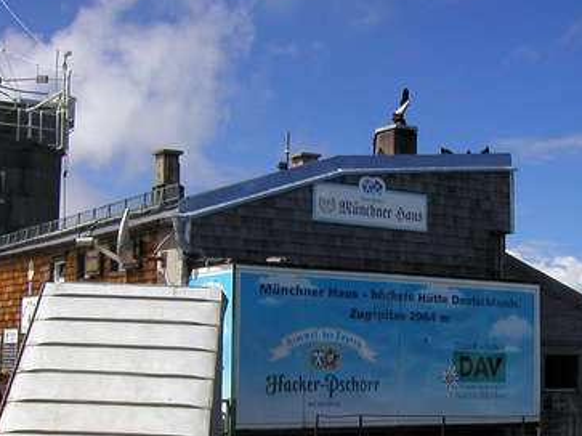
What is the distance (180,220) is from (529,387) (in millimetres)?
7785

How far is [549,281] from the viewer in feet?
74.4

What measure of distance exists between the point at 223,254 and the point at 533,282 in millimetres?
7445

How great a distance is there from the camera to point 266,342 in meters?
17.2

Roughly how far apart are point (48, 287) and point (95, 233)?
473 inches

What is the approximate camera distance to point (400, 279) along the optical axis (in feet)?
61.7

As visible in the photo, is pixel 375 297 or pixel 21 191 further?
pixel 21 191

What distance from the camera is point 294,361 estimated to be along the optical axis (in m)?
17.5

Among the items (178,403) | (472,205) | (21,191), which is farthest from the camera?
(21,191)

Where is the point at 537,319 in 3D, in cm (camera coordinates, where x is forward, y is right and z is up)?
(2052, 502, -206)

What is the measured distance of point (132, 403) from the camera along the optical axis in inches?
332

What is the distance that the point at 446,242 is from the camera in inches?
840

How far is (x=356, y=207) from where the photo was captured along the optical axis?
66.0 ft

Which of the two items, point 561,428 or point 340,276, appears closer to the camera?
point 340,276

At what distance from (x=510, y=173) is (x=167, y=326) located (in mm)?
14365

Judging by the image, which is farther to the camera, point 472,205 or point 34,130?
point 34,130

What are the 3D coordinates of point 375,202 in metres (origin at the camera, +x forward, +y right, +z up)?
(20.41, 1.69, 0.30)

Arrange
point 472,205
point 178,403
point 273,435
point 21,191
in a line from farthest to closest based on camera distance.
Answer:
point 21,191, point 472,205, point 273,435, point 178,403

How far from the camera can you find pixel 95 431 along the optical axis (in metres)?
8.18

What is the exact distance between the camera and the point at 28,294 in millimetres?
25096

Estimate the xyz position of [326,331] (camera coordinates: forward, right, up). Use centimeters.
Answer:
(1786, 61, -197)

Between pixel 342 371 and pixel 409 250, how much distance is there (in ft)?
12.5

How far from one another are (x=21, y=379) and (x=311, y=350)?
9.27m
